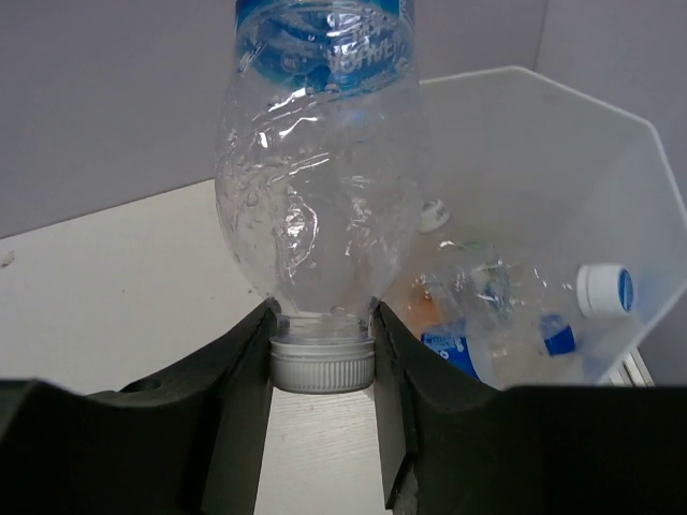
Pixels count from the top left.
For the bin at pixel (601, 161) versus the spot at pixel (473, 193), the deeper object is the spot at pixel (473, 193).
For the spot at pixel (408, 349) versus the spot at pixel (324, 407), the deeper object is the spot at pixel (324, 407).
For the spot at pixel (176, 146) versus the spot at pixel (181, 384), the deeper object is the spot at pixel (176, 146).
